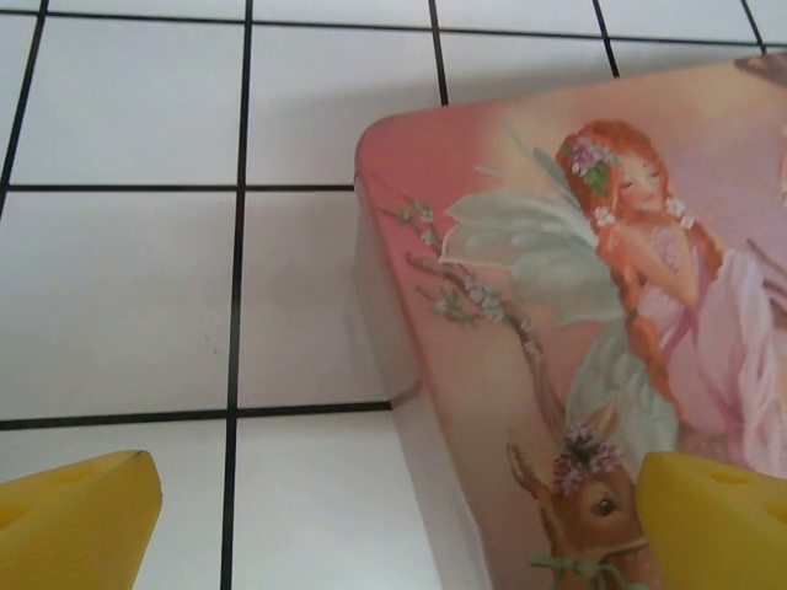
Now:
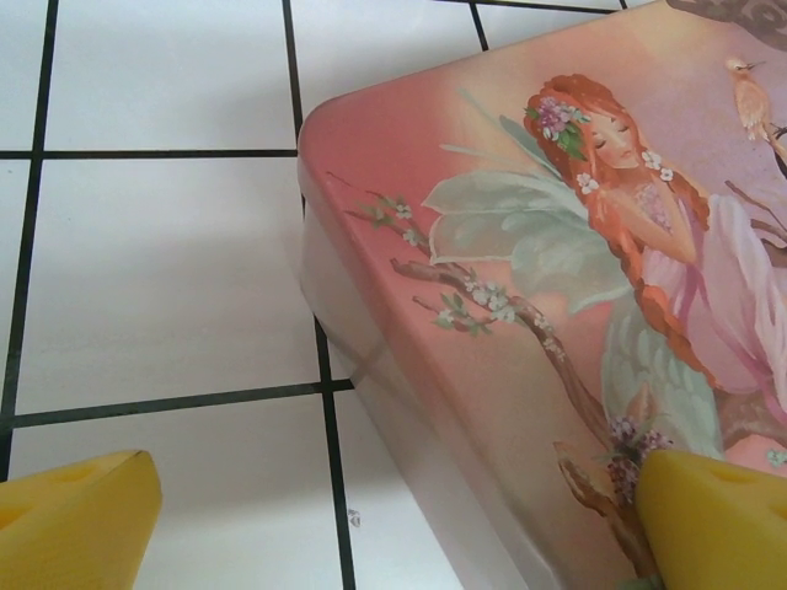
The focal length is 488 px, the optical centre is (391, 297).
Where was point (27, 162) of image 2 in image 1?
[234, 195]
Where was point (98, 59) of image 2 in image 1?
[284, 104]
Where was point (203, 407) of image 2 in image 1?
[381, 411]
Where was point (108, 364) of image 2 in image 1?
[305, 370]
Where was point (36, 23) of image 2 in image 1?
[235, 74]
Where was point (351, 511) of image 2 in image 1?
hidden
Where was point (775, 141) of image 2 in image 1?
out of view
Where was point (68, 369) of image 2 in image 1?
[274, 372]
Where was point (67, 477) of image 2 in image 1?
on the gripper
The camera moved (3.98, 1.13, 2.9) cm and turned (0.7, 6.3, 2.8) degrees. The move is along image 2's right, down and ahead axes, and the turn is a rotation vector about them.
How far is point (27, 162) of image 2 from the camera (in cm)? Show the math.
Same point in image 1: (234, 195)
Lens distortion: small
Corrected for the turn = (234, 195) rotated by (-0.7, -6.3, -2.8) degrees = (168, 206)
Disparity in x = 168 - 27 = 141 px
Pixels from centre = 168 - 391 = -223 px
Depth = (focal length · move right - pixels from centre · move ahead) / disparity = (488 · 3.98 - (-223) · 2.9) / 141 = (1942.24 - (-646.7)) / 141 = 2588.94 / 141 = 18.4 cm
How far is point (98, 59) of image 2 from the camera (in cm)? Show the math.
Same point in image 1: (284, 104)
Lens distortion: small
Corrected for the turn = (284, 104) rotated by (-0.7, -6.3, -2.8) degrees = (217, 112)
Disparity in x = 217 - 98 = 119 px
Pixels from centre = 217 - 391 = -174 px
Depth = (focal length · move right - pixels from centre · move ahead) / disparity = (488 · 3.98 - (-174) · 2.9) / 119 = (1942.24 - (-504.6)) / 119 = 2446.84 / 119 = 20.6 cm
